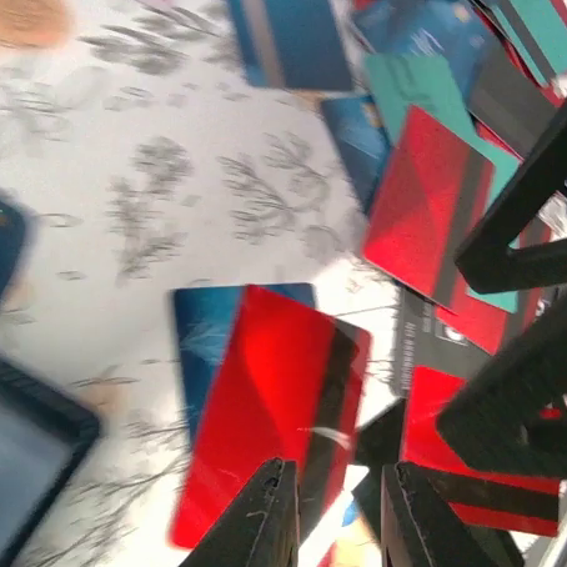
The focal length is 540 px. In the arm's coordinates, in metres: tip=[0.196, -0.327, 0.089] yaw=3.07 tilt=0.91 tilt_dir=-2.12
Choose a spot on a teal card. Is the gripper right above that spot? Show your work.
Teal card: at (409, 79)
Going straight down, the gripper lands at: (204, 489)
Offset right in the image ≈ 0.083 m
Offset up in the image ≈ 0.184 m
Image right, in the arm's axes = (cos(yaw), sin(yaw)) = (cos(3.07), sin(3.07)) = (-0.997, 0.072)
Image up, in the arm's axes = (-sin(yaw), cos(yaw)) = (-0.072, -0.997)
Move = offset right · image right + offset up · image up = 0.083 · (-0.997, 0.072) + 0.184 · (-0.072, -0.997) = (-0.096, -0.177) m
Goal = tip + move = (0.196, -0.327) + (-0.096, -0.177) = (0.100, -0.504) m
Length of the move = √((-0.096)² + (-0.177)²) = 0.201 m
Lined up (within 0.02 m)? 0.201 ≥ 0.02, so no
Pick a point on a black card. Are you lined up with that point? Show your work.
Black card: at (433, 346)
Going straight down, the gripper lands at: (204, 489)
Offset right in the image ≈ 0.091 m
Offset up in the image ≈ 0.056 m
Image right, in the arm's axes = (cos(yaw), sin(yaw)) = (cos(3.07), sin(3.07)) = (-0.997, 0.072)
Image up, in the arm's axes = (-sin(yaw), cos(yaw)) = (-0.072, -0.997)
Move = offset right · image right + offset up · image up = 0.091 · (-0.997, 0.072) + 0.056 · (-0.072, -0.997) = (-0.095, -0.049) m
Goal = tip + move = (0.196, -0.327) + (-0.095, -0.049) = (0.101, -0.376) m
Length of the move = √((-0.095)² + (-0.049)²) = 0.107 m
Lined up (within 0.02 m)? 0.107 ≥ 0.02, so no
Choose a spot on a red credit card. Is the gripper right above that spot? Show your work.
Red credit card: at (287, 387)
Going straight down, the gripper lands at: (204, 489)
Offset right in the image ≈ 0.027 m
Offset up in the image ≈ 0.033 m
Image right, in the arm's axes = (cos(yaw), sin(yaw)) = (cos(3.07), sin(3.07)) = (-0.997, 0.072)
Image up, in the arm's axes = (-sin(yaw), cos(yaw)) = (-0.072, -0.997)
Move = offset right · image right + offset up · image up = 0.027 · (-0.997, 0.072) + 0.033 · (-0.072, -0.997) = (-0.029, -0.031) m
Goal = tip + move = (0.196, -0.327) + (-0.029, -0.031) = (0.167, -0.358) m
Length of the move = √((-0.029)² + (-0.031)²) = 0.042 m
Lined up (within 0.02 m)? 0.042 ≥ 0.02, so no
